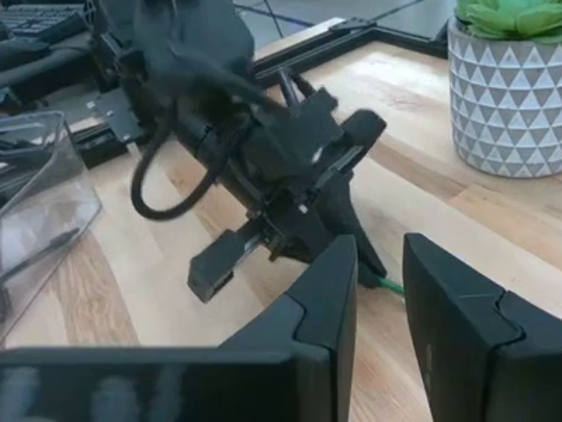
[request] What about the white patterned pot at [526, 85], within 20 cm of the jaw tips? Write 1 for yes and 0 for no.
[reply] 0
